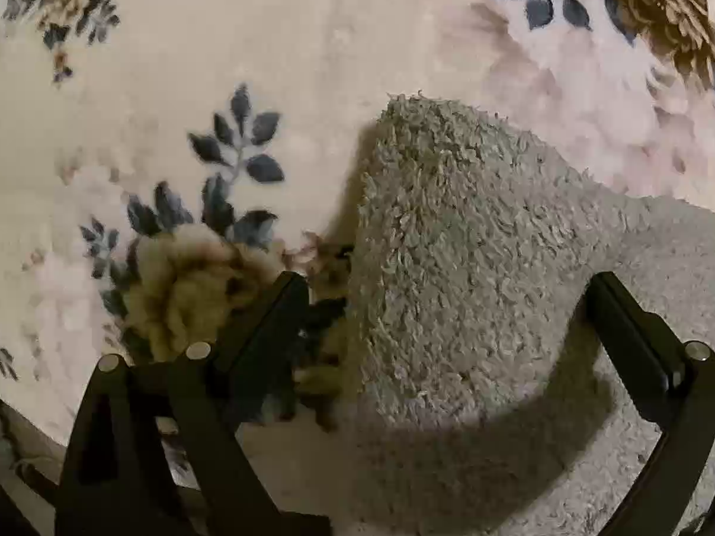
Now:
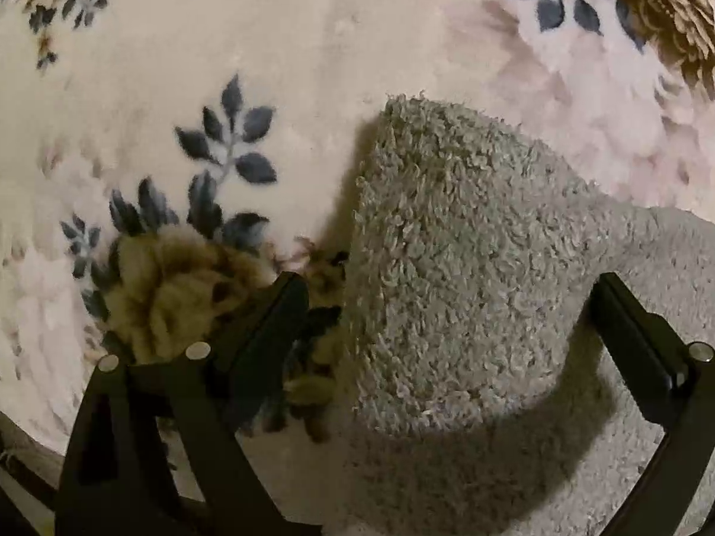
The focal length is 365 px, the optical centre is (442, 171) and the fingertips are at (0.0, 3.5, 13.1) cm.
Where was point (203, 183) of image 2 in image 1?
[215, 185]
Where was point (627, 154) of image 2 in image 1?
[620, 146]
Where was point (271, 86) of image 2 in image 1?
[276, 93]
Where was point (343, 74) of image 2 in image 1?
[343, 78]
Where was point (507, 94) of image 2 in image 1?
[499, 91]
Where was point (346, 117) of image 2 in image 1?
[347, 119]
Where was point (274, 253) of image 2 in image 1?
[283, 248]
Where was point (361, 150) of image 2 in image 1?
[363, 149]
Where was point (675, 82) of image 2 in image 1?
[668, 73]
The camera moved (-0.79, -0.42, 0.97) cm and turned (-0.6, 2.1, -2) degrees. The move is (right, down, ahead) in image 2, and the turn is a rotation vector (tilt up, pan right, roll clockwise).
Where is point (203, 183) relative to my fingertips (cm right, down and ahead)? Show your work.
Match in image 1: (215, 185)
Lens distortion: too large to triangulate
Depth ≈ 13.7 cm
Right of the camera ≈ -10.6 cm
Down from the camera ≈ 0.5 cm
From the fingertips = (right, down, depth) - fingertips = (-10.6, 0.5, 13.7) - (0.0, 3.5, 13.1) = (-10.6, -3.0, 0.6) cm
Between the fingers? no
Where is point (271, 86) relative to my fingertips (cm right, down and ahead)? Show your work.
Match in image 1: (276, 93)
Lens distortion: too large to triangulate
Depth ≈ 14.4 cm
Right of the camera ≈ -7.5 cm
Down from the camera ≈ -3.7 cm
From the fingertips = (right, down, depth) - fingertips = (-7.5, -3.7, 14.4) - (0.0, 3.5, 13.1) = (-7.5, -7.2, 1.3) cm
Between the fingers? no
